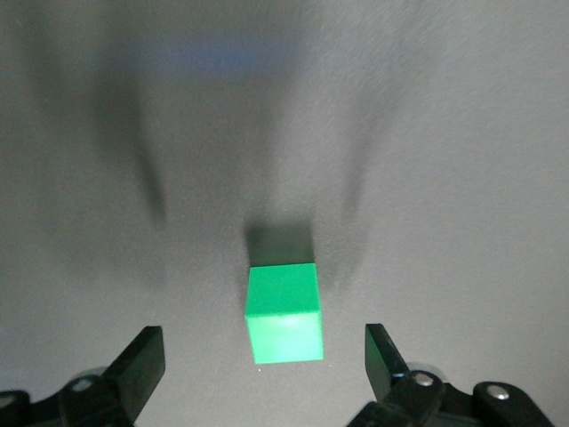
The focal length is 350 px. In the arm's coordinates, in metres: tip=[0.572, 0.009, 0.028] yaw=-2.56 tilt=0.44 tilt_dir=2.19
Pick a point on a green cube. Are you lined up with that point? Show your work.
Green cube: at (283, 315)
Where the gripper would land: (265, 346)
Offset right in the picture ≈ 0.009 m
Offset up in the picture ≈ 0.019 m
Picture right, in the arm's axes = (cos(yaw), sin(yaw)) = (cos(-2.56), sin(-2.56)) = (-0.836, -0.549)
Picture up, in the arm's axes = (-sin(yaw), cos(yaw)) = (0.549, -0.836)
Move = offset right × picture right + offset up × picture up = 0.009 × (-0.836, -0.549) + 0.019 × (0.549, -0.836) = (0.003, -0.021) m
Goal = tip + move = (0.572, 0.009) + (0.003, -0.021) = (0.575, -0.012) m
Distance to move = √(0.003² + (-0.021)²) = 0.021 m
Lined up (within 0.02 m)? 0.021 ≥ 0.02, so no
